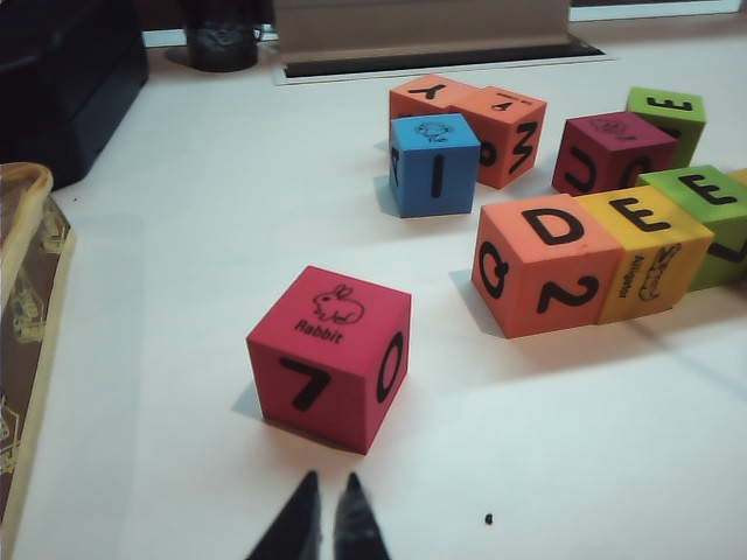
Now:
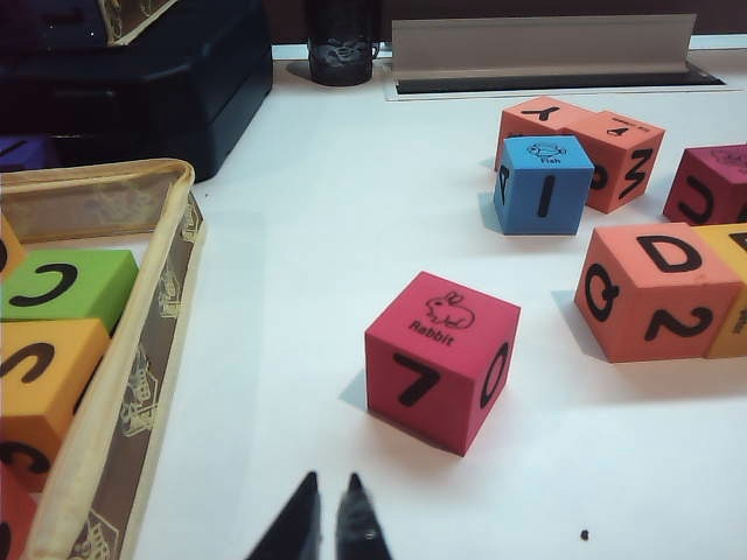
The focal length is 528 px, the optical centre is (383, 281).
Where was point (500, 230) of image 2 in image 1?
[397, 213]
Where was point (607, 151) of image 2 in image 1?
[493, 126]
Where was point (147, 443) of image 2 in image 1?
[8, 489]
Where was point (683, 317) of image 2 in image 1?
[571, 288]
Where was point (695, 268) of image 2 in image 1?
[577, 239]
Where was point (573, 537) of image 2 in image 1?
[478, 521]
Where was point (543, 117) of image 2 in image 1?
[430, 95]
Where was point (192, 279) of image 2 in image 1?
[59, 295]
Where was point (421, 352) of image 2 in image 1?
[308, 354]
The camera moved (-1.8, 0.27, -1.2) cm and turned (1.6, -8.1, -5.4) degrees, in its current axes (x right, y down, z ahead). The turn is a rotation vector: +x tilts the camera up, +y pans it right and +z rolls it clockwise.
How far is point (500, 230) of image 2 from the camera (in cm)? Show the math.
Same point in image 1: (397, 213)
Lens distortion: small
Without the rotation = (397, 213) rotated by (-1.6, 8.1, 5.4) degrees = (478, 232)
Disparity in x = 478 − 500 = -22 px
Pixels from centre = 478 − 383 = 95 px
Depth = (focal length × move right − pixels from centre × move ahead) / disparity = (528 × (-1.8) − 95 × (-1.2)) / (-22) = (-950.4 − (-114)) / (-22) = -836.4 / (-22) = 38.0 cm
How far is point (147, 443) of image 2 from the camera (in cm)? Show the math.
Same point in image 1: (8, 489)
Lens distortion: small
Without the rotation = (8, 489) rotated by (-1.6, 8.1, 5.4) degrees = (91, 457)
Disparity in x = 91 − 147 = -56 px
Pixels from centre = 91 − 383 = -292 px
Depth = (focal length × move right − pixels from centre × move ahead) / disparity = (528 × (-1.8) − (-292) × (-1.2)) / (-56) = (-950.4 − 350.4) / (-56) = -1300.8 / (-56) = 23.2 cm
